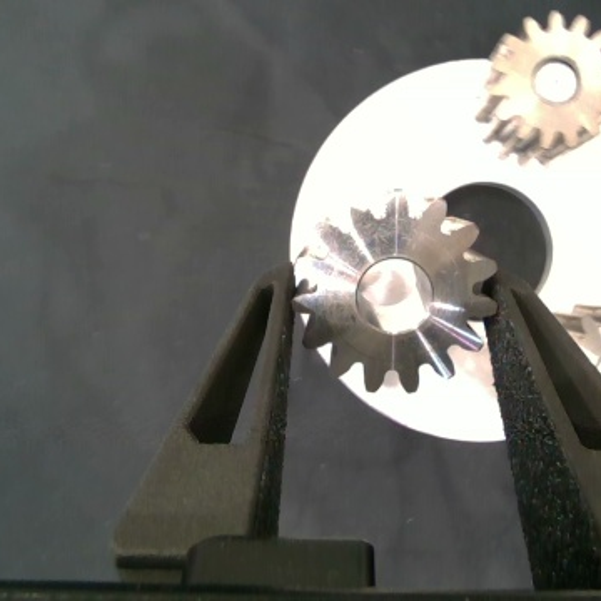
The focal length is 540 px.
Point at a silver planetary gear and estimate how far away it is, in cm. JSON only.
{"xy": [555, 89], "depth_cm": 17.9}
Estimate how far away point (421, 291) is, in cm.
10.9
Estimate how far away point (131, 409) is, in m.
0.207
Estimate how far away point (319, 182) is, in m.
0.200
